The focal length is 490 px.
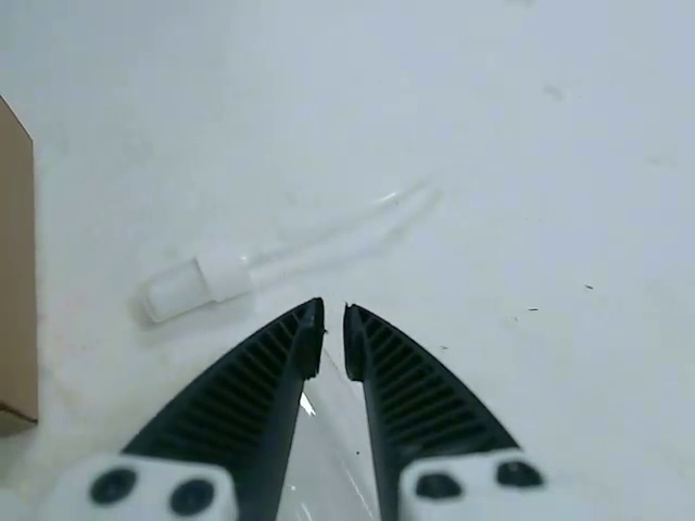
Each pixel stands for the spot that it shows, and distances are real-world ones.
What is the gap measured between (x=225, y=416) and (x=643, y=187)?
0.721 feet

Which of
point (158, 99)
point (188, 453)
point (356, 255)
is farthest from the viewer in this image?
point (158, 99)

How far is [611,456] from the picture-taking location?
0.541ft

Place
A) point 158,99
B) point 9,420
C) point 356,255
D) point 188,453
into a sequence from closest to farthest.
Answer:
point 188,453, point 9,420, point 356,255, point 158,99

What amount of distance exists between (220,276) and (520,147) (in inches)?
6.26

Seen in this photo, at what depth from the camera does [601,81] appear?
10.77 inches

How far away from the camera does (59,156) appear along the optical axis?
0.808ft

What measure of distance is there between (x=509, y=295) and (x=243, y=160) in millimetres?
142

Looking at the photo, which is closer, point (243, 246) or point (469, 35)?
point (243, 246)

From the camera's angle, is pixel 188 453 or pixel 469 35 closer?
pixel 188 453

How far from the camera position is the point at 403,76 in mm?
278

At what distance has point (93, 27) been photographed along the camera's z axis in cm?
31.0

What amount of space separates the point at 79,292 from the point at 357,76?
18.1 cm

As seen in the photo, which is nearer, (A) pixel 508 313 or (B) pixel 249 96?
(A) pixel 508 313

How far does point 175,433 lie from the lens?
8.7cm

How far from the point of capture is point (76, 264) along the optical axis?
210 millimetres

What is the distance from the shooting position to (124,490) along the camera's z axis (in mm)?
73

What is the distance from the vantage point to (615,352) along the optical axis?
18.5cm

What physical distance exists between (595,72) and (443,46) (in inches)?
3.44

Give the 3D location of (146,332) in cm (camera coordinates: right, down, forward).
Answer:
(-8.3, 2.8, 19.2)

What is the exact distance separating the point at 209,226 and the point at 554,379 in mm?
156

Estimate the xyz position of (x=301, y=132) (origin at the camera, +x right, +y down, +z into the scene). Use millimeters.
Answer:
(-30, -66, 254)

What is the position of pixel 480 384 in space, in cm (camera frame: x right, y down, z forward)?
(4.4, 4.5, 17.9)
